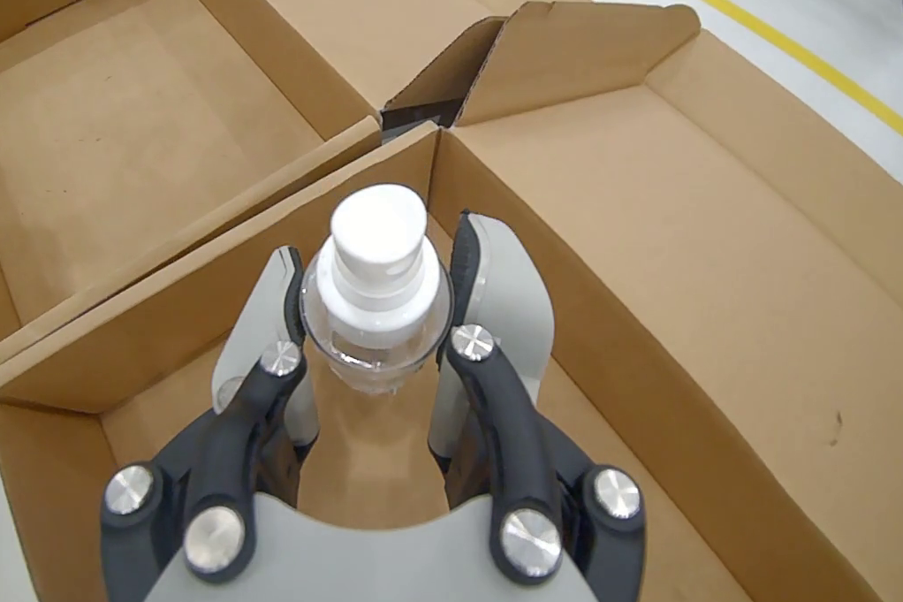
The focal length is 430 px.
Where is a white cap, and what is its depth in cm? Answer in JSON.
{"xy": [376, 268], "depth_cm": 8.3}
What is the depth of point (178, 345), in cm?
20.0
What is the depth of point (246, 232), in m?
0.175
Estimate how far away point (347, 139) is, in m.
0.192
